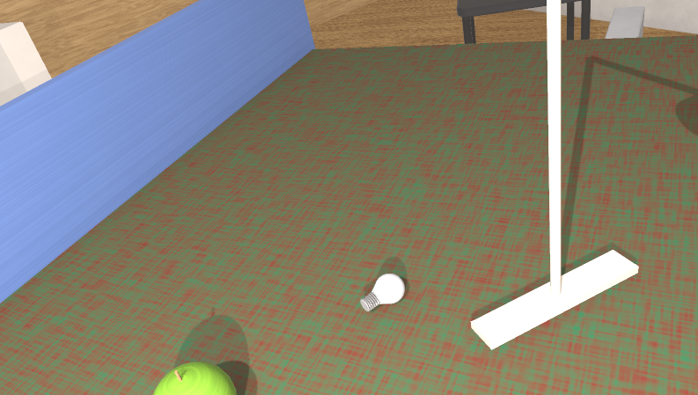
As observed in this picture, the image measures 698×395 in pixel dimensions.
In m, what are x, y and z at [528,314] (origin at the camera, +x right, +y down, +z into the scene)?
(0.156, 0.102, 0.494)

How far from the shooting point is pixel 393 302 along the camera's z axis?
544 millimetres

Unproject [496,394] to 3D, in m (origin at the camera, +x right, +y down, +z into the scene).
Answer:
(0.117, 0.156, 0.449)

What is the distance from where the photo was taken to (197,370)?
45.0cm

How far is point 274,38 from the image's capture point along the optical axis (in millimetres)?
1125

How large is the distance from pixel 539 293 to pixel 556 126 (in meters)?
0.171

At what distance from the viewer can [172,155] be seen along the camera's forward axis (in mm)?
917

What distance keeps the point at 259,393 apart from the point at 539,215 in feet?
1.141

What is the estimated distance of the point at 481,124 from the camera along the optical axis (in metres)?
0.815

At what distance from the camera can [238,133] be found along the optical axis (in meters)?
0.962

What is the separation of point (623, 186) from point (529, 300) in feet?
0.716

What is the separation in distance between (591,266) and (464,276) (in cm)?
11.7

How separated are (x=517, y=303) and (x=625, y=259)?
0.112 m

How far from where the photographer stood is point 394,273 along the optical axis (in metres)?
0.591

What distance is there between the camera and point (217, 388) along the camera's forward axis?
1.456ft

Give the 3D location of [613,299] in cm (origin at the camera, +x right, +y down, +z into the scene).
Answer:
(23.4, 9.0, 50.4)

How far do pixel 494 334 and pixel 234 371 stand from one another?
0.778 ft

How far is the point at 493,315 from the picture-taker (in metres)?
0.501
